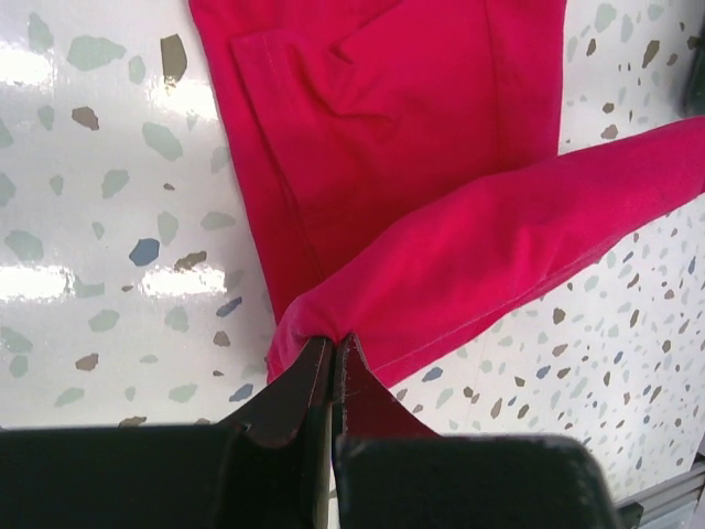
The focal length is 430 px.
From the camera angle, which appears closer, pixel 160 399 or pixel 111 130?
pixel 111 130

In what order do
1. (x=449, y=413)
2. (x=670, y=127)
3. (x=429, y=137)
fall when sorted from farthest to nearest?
1. (x=449, y=413)
2. (x=429, y=137)
3. (x=670, y=127)

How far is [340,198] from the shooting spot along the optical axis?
245 mm

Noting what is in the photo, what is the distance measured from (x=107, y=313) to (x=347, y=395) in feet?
0.58

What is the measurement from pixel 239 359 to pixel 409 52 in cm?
20.3

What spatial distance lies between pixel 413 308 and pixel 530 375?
0.29m

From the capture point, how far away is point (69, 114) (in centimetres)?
18.5

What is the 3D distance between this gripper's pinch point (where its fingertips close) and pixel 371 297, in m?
0.02

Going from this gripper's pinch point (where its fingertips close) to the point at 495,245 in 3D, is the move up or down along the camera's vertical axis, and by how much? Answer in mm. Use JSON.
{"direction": "up", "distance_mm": 33}

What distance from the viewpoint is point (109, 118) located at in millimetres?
192

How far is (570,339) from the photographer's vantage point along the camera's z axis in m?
0.41

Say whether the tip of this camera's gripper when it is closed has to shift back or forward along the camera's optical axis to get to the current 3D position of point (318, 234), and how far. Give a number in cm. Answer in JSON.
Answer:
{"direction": "forward", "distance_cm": 9.6}

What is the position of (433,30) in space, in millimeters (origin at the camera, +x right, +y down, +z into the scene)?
(42, -136, 244)

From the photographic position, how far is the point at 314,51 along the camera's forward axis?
21.5cm

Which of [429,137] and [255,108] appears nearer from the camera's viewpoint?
[255,108]

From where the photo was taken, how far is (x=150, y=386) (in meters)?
0.23

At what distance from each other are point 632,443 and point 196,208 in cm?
59.1

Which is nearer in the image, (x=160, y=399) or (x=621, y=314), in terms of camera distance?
(x=160, y=399)

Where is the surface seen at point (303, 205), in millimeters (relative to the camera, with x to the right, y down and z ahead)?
(-31, -34, 235)

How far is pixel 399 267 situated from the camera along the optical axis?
158 millimetres

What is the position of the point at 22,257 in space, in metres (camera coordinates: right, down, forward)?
(-0.152, -0.005, 0.192)

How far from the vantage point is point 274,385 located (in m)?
0.10

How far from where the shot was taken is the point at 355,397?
8.8cm

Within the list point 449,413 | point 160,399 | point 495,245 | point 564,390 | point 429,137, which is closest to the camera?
point 495,245

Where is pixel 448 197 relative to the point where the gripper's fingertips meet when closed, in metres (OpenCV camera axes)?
(0.044, -0.053, 0.027)

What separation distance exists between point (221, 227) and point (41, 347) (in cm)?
10.3

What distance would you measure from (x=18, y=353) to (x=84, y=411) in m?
0.04
